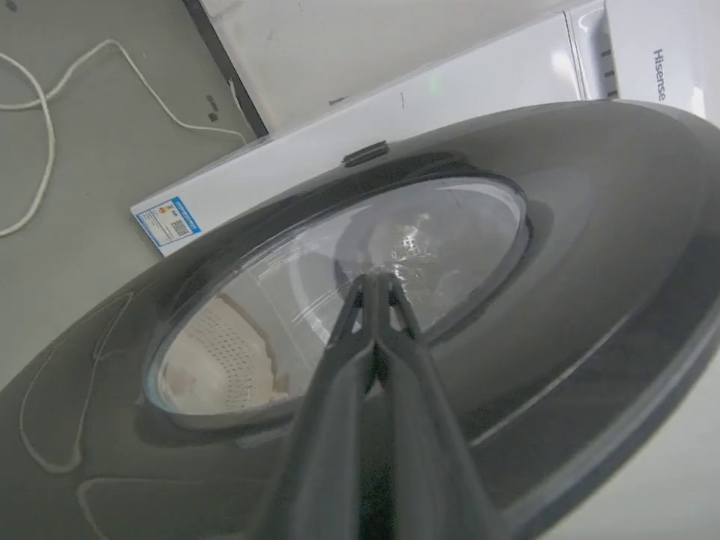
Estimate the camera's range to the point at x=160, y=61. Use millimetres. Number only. 815
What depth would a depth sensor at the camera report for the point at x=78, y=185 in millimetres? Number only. 609
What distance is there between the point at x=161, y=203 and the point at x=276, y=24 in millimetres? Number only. 625
